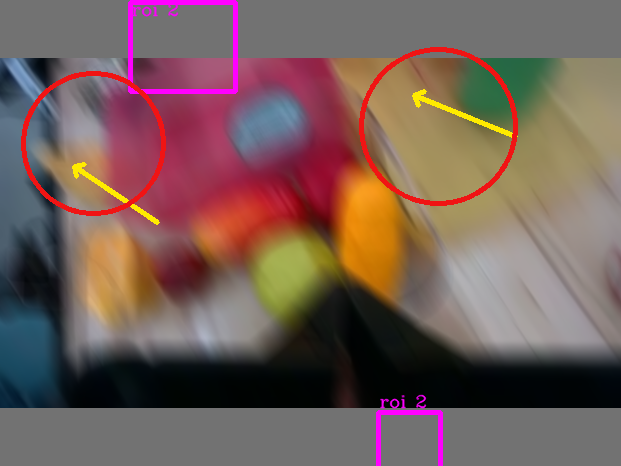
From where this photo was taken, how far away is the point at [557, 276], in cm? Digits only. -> 24.7
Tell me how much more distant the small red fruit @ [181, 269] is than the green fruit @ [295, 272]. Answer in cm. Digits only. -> 6.6
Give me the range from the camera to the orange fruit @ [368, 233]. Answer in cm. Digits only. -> 21.6
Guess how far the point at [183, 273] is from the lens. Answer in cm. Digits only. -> 30.1
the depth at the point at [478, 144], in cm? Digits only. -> 29.7
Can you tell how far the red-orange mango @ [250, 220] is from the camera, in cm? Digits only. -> 27.7
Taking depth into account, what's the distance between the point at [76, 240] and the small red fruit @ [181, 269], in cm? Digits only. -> 20.5
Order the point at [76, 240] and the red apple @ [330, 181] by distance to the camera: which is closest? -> red apple @ [330, 181]
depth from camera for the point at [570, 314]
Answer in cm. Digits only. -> 23.7
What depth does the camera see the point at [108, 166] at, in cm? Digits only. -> 33.2
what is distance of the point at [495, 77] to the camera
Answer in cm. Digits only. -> 25.4
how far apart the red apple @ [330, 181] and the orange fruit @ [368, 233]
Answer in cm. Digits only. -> 6.8
